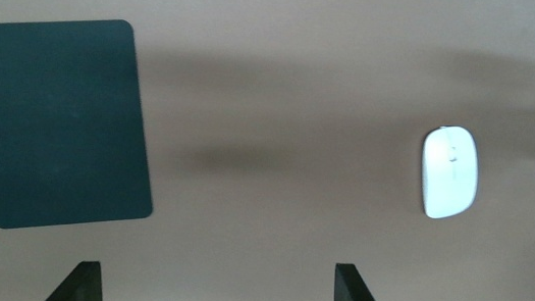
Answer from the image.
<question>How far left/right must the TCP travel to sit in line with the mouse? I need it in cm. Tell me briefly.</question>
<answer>Close to 23.4 cm to the right.</answer>
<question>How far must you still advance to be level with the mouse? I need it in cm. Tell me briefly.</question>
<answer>Roughly 26.3 cm ahead of the tips.</answer>
